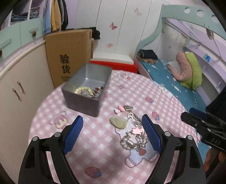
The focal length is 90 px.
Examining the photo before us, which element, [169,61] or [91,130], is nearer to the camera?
[91,130]

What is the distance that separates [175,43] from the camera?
1246 millimetres

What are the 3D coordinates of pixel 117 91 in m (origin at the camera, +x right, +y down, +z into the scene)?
(0.020, -0.009, 0.292)

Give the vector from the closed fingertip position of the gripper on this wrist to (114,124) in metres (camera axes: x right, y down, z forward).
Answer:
(0.009, 0.038, 0.073)

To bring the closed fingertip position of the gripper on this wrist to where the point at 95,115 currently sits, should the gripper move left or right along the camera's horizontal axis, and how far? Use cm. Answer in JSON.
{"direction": "left", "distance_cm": 4.0}

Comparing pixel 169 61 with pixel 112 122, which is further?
pixel 169 61

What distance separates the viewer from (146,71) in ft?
3.70

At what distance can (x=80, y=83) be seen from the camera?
11.15 inches

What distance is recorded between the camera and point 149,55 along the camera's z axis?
1246 mm

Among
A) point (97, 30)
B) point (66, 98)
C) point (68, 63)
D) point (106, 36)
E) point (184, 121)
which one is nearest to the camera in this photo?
point (184, 121)

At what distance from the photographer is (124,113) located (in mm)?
236

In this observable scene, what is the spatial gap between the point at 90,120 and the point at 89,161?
0.333 ft

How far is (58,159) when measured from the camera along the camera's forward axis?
0.04 metres

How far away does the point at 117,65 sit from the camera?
1244mm

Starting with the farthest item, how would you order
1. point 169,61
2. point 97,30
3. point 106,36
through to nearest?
point 169,61, point 106,36, point 97,30

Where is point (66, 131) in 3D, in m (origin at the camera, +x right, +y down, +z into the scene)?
(-0.045, 0.037, 0.074)

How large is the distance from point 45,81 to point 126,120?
947 millimetres

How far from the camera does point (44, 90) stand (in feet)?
2.43

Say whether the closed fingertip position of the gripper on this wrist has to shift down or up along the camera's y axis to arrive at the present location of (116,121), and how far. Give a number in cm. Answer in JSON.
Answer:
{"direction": "down", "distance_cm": 3.1}

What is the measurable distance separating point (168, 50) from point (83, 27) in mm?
1702

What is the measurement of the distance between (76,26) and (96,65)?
1.31 meters

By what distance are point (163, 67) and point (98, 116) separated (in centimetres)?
158.0

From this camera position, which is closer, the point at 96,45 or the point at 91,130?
the point at 91,130

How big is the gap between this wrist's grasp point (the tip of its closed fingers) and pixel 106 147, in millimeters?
89

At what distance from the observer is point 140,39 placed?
127.4 cm

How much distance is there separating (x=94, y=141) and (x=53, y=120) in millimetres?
119

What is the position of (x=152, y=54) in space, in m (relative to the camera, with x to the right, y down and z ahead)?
(0.679, -0.661, 1.251)
